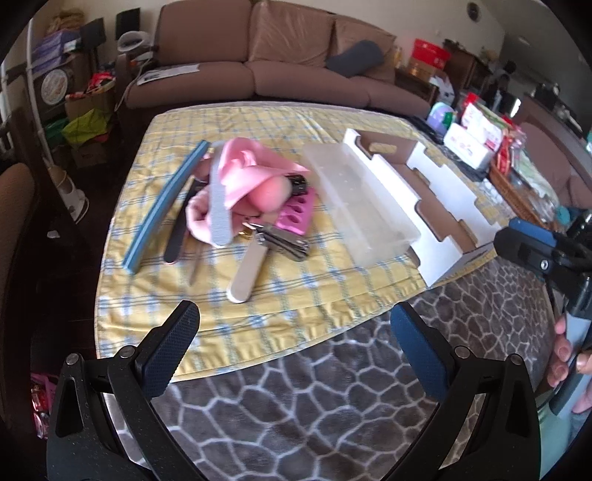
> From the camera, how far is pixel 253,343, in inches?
It's about 6.5 in away.
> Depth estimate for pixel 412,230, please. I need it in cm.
22.6 cm.
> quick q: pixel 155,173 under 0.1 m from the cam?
No.
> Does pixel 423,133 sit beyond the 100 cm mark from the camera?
No.
